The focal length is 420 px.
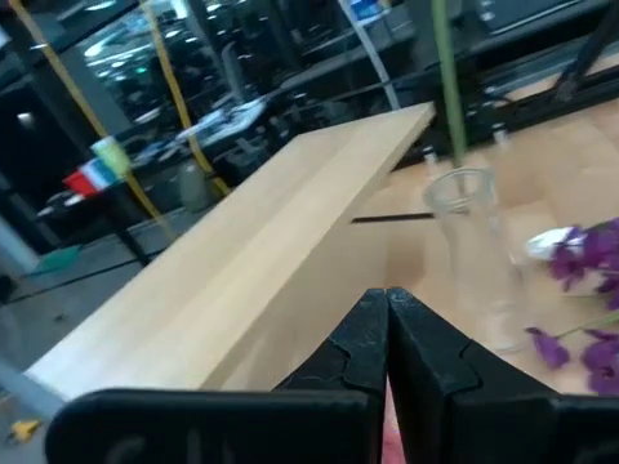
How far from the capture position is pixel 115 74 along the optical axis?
3.48m

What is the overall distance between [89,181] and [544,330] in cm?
246.6

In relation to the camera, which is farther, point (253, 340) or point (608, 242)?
point (608, 242)

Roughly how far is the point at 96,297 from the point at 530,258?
3515mm

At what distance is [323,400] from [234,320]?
9.24 inches

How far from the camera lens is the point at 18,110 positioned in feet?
12.14

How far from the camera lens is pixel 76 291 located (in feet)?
11.86

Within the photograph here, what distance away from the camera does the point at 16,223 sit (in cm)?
427.5

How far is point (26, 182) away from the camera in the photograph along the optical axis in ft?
13.26

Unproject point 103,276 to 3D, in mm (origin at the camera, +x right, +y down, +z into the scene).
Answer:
(-1739, 379, 3633)

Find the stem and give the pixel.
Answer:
(446, 77)

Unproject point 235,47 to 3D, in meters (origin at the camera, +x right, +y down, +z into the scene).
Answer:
(-0.549, -1.385, 3.164)

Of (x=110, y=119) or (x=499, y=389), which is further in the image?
(x=110, y=119)

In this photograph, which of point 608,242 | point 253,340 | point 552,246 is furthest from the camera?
point 552,246

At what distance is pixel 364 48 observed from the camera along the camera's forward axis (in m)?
0.96

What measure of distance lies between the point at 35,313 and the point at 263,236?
400.9 centimetres

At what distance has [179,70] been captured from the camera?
3.35m

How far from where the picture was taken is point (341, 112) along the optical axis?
3.535ft
